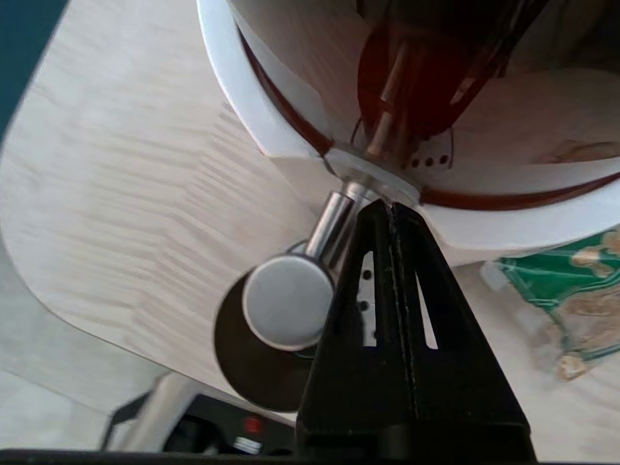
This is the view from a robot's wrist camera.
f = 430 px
1. Tell me the distance from the viewpoint to the surface at (466,213). Report lengths in centimetres. A rough figure will do. Answer in a sentence.
The z-distance from the camera to the surface at (466,213) is 14 cm.
2. Tell me the distance from the viewpoint to the cup at (245,368). Report lengths in centimetres. A rough figure will do. Answer in a sentence.
The z-distance from the camera to the cup at (245,368) is 22 cm.
3. Tell me the distance from the viewpoint to the surface at (196,35). Report lengths in centimetres. A rough figure will do. Answer in a sentence.
The z-distance from the camera to the surface at (196,35) is 42 cm.
4. Tell me the distance from the viewpoint to the surface at (70,232). Report lengths in centimetres. A rough figure will do. Answer in a sentence.
The z-distance from the camera to the surface at (70,232) is 41 cm.
5. Tell me the distance from the viewpoint to the surface at (236,67). Report lengths in centimetres. A rough figure will do. Answer in a sentence.
The z-distance from the camera to the surface at (236,67) is 14 cm.
6. Tell me the distance from the viewpoint to the surface at (375,170). Report lengths in centimetres. A rough figure will do. Answer in a sentence.
The z-distance from the camera to the surface at (375,170) is 12 cm.
